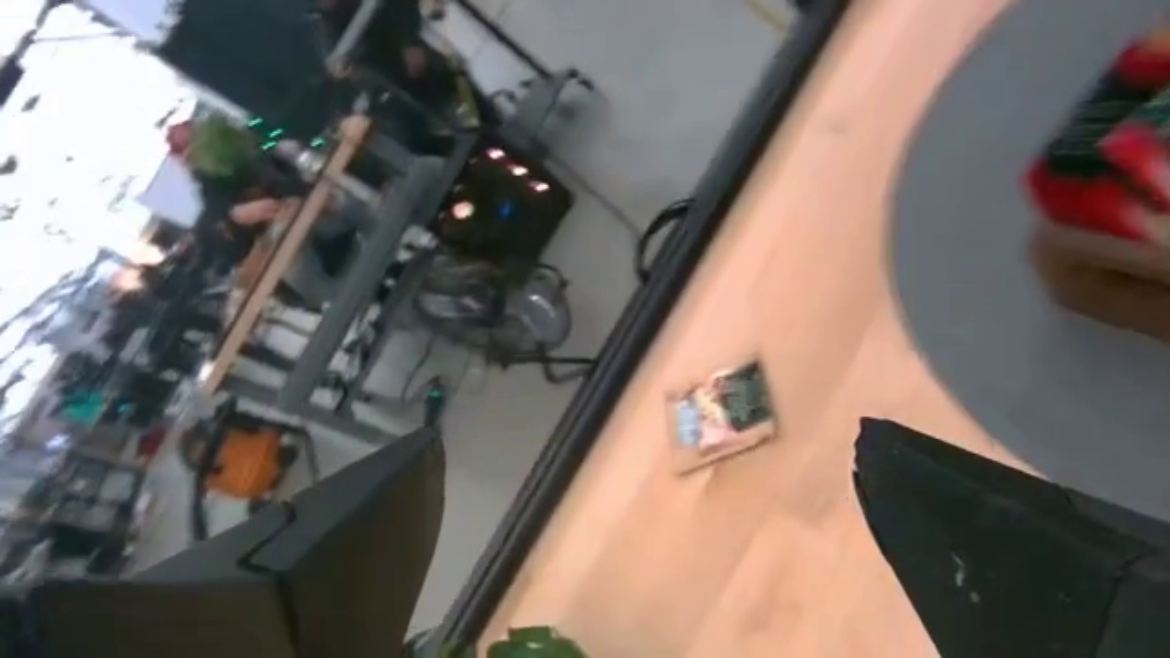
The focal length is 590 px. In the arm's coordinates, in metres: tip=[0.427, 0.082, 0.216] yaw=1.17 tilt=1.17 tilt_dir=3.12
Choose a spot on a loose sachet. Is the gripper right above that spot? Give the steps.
Loose sachet: at (723, 415)
Where the gripper would land: (977, 641)
Offset right in the image: about -0.097 m
Offset up in the image: about 0.148 m
Image right, in the arm's axes = (cos(yaw), sin(yaw)) = (cos(1.17), sin(1.17)) = (0.390, 0.921)
Image up, in the arm's axes = (-sin(yaw), cos(yaw)) = (-0.921, 0.390)
Move = offset right * image right + offset up * image up = -0.097 * (0.390, 0.921) + 0.148 * (-0.921, 0.390) = (-0.174, -0.032) m
New position = tip + move = (0.427, 0.082) + (-0.174, -0.032) = (0.253, 0.050) m
Length of the move = sqrt((-0.174)^2 + (-0.032)^2) = 0.177 m
Lined up (within 0.02 m)? 0.177 >= 0.02, so no
